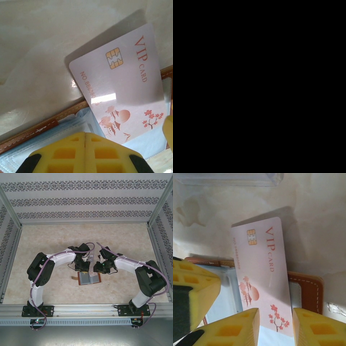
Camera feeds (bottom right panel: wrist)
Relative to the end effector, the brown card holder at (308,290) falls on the right.
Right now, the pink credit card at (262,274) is 30 millimetres from the gripper tips.
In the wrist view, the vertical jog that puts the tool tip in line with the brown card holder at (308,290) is 16 millimetres up.
